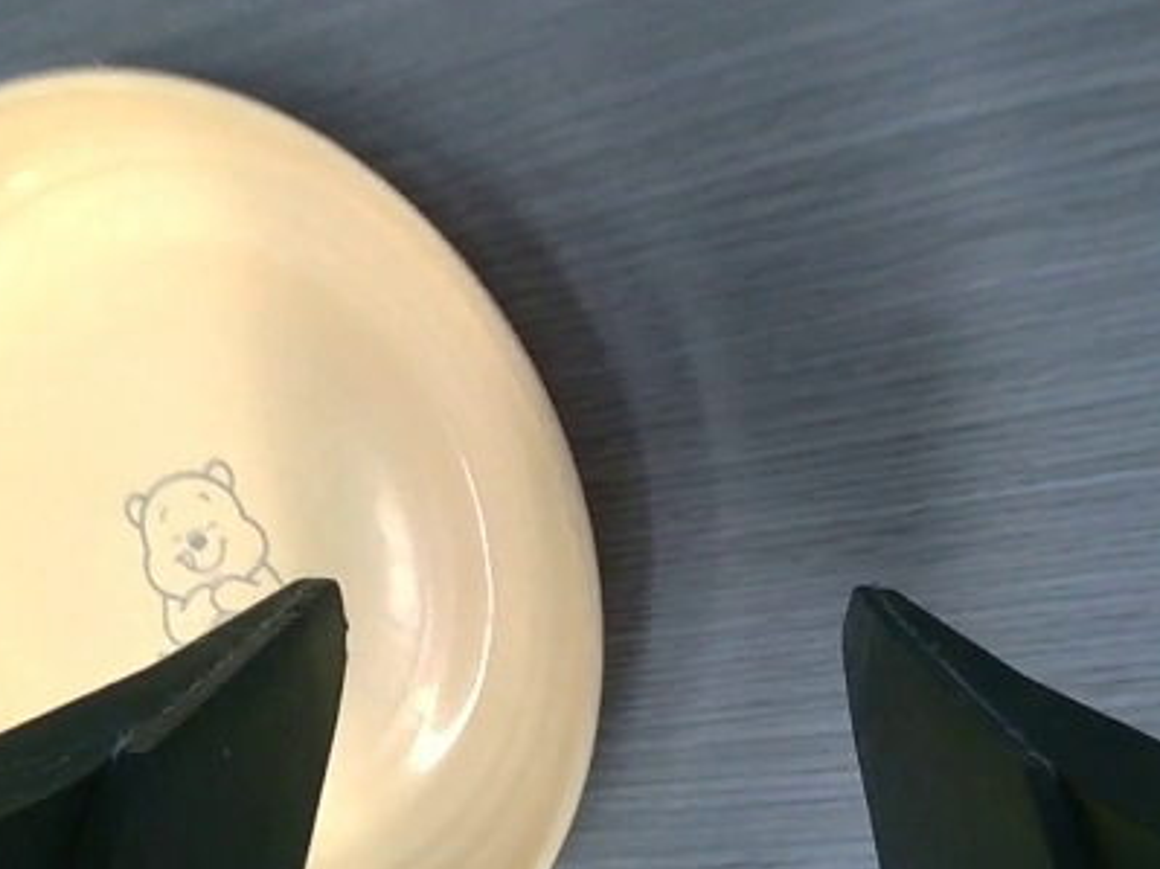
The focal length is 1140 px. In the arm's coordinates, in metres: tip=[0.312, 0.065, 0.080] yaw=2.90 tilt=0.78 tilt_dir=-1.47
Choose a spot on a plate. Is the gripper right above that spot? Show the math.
Plate: pixel (123, 358)
Spot straight below the gripper: (709, 518)
Error right in the picture ≈ -0.122 m
Error up in the picture ≈ 0.028 m
Picture right, in the arm's axes = (cos(yaw), sin(yaw)) = (cos(2.90), sin(2.90)) = (-0.971, 0.239)
Picture up, in the arm's axes = (-sin(yaw), cos(yaw)) = (-0.239, -0.971)
Move = error right × picture right + error up × picture up = -0.122 × (-0.971, 0.239) + 0.028 × (-0.239, -0.971) = (0.112, -0.056) m
Goal = tip + move = (0.312, 0.065) + (0.112, -0.056) = (0.424, 0.009) m
Distance to move = √(0.112² + (-0.056)²) = 0.125 m
Lined up (within 0.02 m)? 0.125 ≥ 0.02, so no
